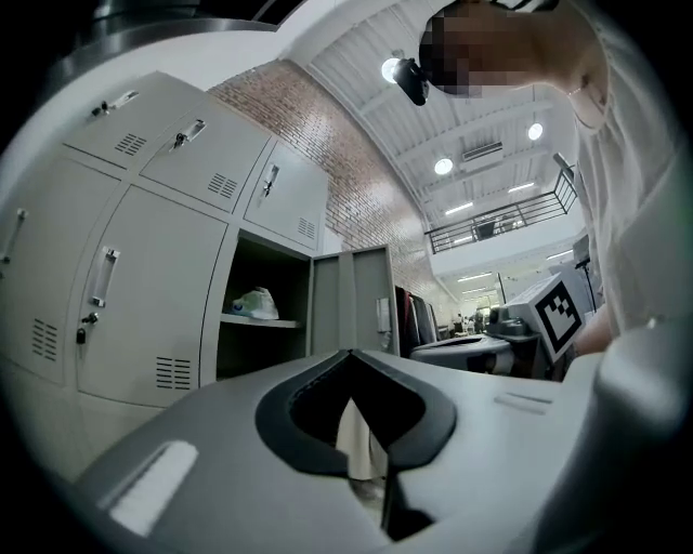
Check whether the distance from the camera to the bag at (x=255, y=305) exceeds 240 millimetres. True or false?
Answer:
true
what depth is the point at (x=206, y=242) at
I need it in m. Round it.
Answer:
0.29 metres
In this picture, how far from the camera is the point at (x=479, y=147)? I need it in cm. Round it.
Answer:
317 centimetres
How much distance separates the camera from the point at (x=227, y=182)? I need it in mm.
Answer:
349 millimetres
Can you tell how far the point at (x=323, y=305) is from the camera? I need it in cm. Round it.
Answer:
48 centimetres
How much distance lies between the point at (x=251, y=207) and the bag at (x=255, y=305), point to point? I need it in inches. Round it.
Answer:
11 inches
